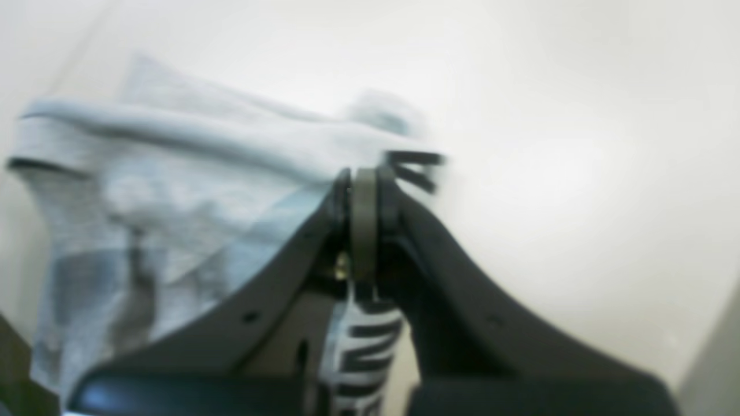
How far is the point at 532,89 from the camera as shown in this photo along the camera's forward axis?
0.19m

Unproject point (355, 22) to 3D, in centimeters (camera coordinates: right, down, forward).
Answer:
(-0.9, -11.5, 19.5)

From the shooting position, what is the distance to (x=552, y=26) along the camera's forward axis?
192mm

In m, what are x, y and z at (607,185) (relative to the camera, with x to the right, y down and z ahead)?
(0.141, -0.014, 0.188)

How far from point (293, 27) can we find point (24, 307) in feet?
0.80

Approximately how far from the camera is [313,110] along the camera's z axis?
19.3cm

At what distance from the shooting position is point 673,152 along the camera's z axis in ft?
0.61

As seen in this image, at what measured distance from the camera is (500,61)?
0.629 feet

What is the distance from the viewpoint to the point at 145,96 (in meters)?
0.19

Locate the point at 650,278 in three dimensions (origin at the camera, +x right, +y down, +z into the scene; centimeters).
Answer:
(16.5, 4.1, 18.5)

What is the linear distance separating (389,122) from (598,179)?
129 mm

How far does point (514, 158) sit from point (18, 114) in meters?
0.31

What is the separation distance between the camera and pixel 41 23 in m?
0.20

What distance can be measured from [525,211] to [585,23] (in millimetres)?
121

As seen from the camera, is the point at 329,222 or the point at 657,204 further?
the point at 657,204

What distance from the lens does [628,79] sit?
0.19 meters

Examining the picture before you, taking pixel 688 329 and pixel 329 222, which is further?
pixel 688 329

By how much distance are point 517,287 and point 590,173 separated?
0.265 ft

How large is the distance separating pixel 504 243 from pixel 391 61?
0.13 m

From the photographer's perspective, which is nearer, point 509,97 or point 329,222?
point 329,222

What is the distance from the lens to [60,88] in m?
0.20
